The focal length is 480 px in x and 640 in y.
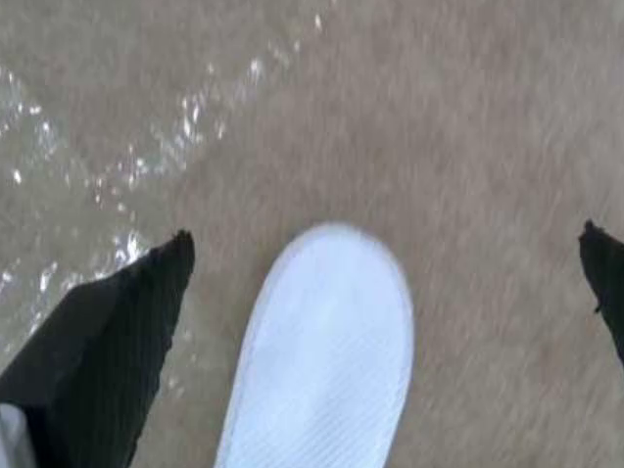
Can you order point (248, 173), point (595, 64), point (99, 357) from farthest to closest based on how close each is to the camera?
point (595, 64) > point (248, 173) > point (99, 357)

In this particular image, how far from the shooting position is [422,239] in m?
0.369

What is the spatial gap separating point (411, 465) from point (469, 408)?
0.054 meters

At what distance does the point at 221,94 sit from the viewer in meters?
0.386

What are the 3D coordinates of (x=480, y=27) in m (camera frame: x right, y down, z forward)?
(0.157, -0.144, 0.435)

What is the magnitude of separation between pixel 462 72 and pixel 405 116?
68mm

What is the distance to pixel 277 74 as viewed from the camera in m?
0.397

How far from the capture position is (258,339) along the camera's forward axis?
1.074ft

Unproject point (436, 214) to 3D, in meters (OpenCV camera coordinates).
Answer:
(0.100, -0.011, 0.376)

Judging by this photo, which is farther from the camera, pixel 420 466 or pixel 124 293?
pixel 420 466

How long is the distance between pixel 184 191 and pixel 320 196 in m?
0.101

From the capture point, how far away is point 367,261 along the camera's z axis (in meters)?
0.351

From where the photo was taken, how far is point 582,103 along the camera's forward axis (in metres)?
0.423

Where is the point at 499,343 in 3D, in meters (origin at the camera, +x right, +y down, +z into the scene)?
(0.142, 0.062, 0.351)

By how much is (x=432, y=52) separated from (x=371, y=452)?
26.4 centimetres

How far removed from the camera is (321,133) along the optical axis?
38.6 cm

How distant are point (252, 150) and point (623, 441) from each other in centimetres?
32.8

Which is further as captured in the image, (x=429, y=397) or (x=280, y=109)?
(x=280, y=109)

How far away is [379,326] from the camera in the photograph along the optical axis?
33.8cm

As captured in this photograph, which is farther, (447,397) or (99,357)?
(447,397)

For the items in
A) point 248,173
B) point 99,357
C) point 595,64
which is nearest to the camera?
point 99,357

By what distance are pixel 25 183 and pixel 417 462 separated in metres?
0.309

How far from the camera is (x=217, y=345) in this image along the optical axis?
1.090 ft
